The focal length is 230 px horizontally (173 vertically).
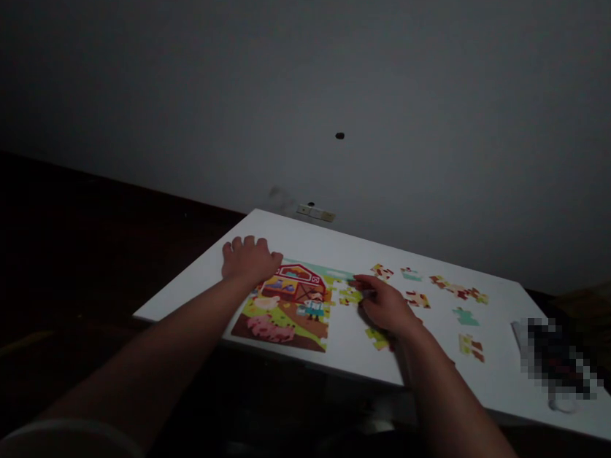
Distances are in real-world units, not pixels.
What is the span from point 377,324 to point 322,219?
1.140 m

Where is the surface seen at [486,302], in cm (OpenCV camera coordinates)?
(47.8, 25.5, 56.2)

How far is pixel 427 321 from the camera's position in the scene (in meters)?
0.463

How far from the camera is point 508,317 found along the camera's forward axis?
528 mm

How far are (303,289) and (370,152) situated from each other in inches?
42.84

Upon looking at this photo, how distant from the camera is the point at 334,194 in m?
1.360

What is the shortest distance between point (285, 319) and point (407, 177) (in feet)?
4.140

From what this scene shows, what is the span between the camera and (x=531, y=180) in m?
1.260

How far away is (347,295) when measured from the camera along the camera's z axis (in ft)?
1.568

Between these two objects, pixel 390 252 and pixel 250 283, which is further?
pixel 390 252

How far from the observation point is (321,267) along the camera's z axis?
52.9cm

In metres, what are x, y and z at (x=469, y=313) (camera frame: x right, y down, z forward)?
(0.392, 0.269, 0.512)

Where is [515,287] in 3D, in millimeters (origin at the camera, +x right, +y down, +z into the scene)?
(641, 236, 647)

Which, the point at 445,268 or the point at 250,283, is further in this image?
the point at 445,268

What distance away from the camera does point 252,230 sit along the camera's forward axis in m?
0.587

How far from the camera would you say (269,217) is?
26.14 inches

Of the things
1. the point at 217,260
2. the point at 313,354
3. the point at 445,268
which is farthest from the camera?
the point at 445,268

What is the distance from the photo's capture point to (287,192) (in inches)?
52.92

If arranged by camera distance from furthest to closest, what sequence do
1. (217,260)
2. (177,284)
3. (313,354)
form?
(217,260) > (177,284) > (313,354)

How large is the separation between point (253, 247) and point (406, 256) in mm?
473

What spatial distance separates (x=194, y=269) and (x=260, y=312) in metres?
0.170

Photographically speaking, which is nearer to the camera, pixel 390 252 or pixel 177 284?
pixel 177 284

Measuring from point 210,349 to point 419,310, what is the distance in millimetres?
426
